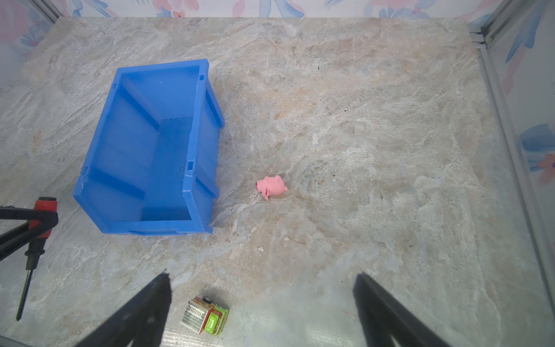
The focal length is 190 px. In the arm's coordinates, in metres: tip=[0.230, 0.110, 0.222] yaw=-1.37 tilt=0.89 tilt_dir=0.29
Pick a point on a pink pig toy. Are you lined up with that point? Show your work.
Pink pig toy: at (270, 186)
Going straight down, the gripper lands at: (276, 271)
Gap right in the image ≈ -0.004 m
Gap up in the image ≈ 0.114 m
Image right, in the arm's axes = (cos(yaw), sin(yaw)) = (cos(-1.37), sin(-1.37)) = (0.199, -0.980)
Image up, in the arm's axes = (-sin(yaw), cos(yaw)) = (0.980, 0.199)
Move = gap right · image right + gap up · image up = -0.004 · (0.199, -0.980) + 0.114 · (0.980, 0.199) = (0.111, 0.027) m
New position = tip + move = (0.230, 0.110) + (0.111, 0.027) = (0.341, 0.137) m
Length of the move = √(0.111² + 0.027²) = 0.114 m
Lined up (within 0.02 m)? 0.114 ≥ 0.02, so no
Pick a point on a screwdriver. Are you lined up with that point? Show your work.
Screwdriver: at (47, 204)
Going straight down, the gripper lands at: (276, 271)
Gap right in the image ≈ -0.256 m
Gap up in the image ≈ 0.068 m
Image right, in the arm's axes = (cos(yaw), sin(yaw)) = (cos(-1.37), sin(-1.37)) = (0.199, -0.980)
Image up, in the arm's axes = (-sin(yaw), cos(yaw)) = (0.980, 0.199)
Move = gap right · image right + gap up · image up = -0.256 · (0.199, -0.980) + 0.068 · (0.980, 0.199) = (0.016, 0.264) m
New position = tip + move = (0.230, 0.110) + (0.016, 0.264) = (0.246, 0.374) m
Length of the move = √(0.016² + 0.264²) = 0.264 m
Lined up (within 0.02 m)? 0.264 ≥ 0.02, so no
